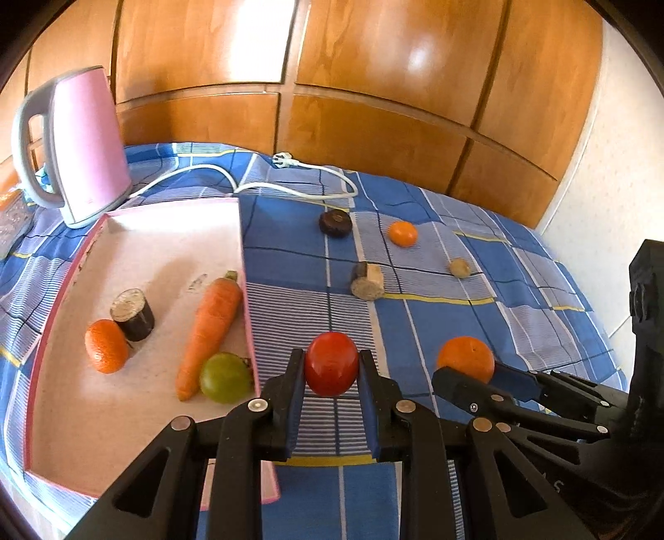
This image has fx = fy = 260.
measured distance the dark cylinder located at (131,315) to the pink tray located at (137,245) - 0.129 m
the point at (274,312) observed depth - 0.211 m
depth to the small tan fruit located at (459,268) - 0.287 m
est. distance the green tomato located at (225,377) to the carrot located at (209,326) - 0.040 m
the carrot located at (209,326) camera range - 0.157 m
